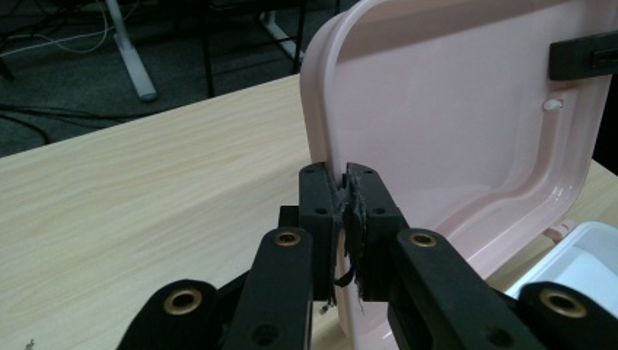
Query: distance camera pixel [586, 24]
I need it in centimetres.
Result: 20.1 centimetres.
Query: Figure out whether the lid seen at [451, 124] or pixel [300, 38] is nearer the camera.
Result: The lid seen at [451, 124].
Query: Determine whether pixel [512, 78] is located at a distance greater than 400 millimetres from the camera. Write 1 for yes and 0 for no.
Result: 0
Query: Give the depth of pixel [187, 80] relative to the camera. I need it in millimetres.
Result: 1413 millimetres.
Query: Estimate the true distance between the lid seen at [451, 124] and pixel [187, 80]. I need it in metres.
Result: 1.431 metres.
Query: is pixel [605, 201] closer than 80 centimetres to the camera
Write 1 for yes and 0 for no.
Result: 1
